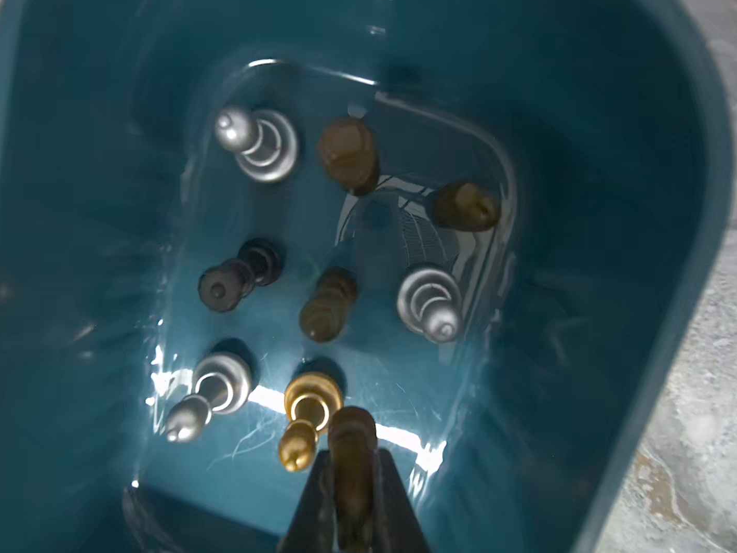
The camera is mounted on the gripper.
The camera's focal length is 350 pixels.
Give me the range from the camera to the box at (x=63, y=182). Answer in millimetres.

That's 96 millimetres.

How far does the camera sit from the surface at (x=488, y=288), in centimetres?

The depth is 14.2 centimetres.

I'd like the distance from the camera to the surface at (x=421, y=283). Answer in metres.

About 0.132 metres.

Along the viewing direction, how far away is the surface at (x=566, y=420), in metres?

It's 0.101 metres away.

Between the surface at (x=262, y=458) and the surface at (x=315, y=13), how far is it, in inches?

Roughly 6.4 inches.

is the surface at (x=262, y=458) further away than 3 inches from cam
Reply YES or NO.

YES

